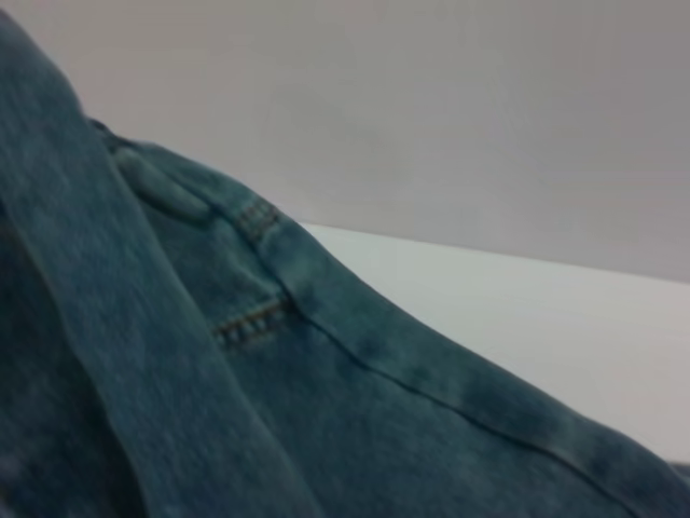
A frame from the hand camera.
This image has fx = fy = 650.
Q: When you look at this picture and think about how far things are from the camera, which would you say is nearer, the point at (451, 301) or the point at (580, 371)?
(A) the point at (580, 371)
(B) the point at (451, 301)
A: (A)
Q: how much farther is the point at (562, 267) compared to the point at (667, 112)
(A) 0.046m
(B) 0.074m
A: (B)
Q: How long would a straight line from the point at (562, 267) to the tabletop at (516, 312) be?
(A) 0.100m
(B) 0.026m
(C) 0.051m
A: (C)
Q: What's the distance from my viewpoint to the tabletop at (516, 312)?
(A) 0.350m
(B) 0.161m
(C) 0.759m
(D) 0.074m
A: (A)
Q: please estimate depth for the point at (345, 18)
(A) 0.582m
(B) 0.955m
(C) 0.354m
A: (C)
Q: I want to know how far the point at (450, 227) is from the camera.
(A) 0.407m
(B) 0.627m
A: (A)
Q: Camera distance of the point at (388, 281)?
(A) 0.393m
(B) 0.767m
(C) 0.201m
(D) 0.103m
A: (A)
